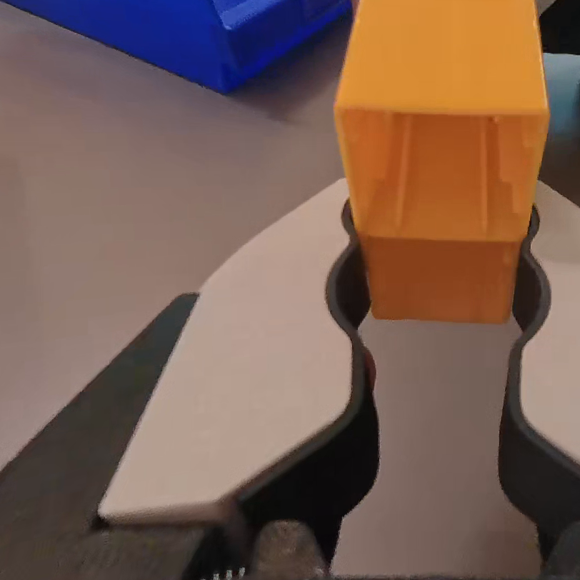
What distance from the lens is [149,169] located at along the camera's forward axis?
0.322 m

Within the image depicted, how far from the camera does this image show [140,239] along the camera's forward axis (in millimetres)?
292

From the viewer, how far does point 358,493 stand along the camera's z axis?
0.265 feet

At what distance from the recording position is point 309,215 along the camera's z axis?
0.373 feet

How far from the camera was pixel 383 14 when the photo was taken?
93 millimetres

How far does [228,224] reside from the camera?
29.2 cm

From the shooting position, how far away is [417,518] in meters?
0.199
